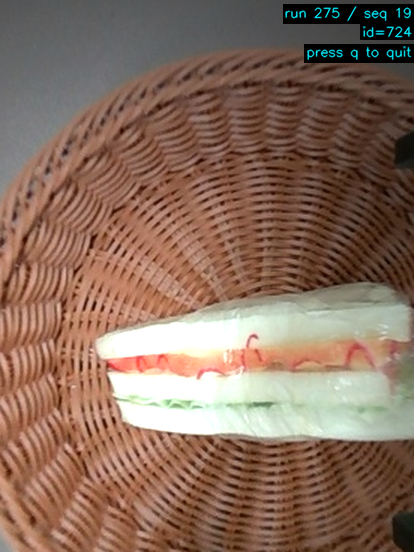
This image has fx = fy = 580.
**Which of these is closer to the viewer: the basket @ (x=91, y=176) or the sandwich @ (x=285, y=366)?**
sandwich

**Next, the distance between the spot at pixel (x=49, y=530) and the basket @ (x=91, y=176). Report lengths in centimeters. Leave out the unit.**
16.1

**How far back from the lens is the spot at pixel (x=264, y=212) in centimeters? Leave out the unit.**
30.7

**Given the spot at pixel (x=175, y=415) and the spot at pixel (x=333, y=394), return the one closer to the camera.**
spot at pixel (x=333, y=394)

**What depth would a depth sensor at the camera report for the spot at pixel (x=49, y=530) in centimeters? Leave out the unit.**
25.9

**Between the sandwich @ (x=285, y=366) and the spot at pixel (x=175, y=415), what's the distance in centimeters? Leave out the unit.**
6.0

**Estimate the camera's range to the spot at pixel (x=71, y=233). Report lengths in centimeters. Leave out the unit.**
28.3

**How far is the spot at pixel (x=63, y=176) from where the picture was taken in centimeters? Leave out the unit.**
25.5

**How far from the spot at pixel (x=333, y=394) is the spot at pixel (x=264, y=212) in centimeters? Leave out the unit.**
12.9

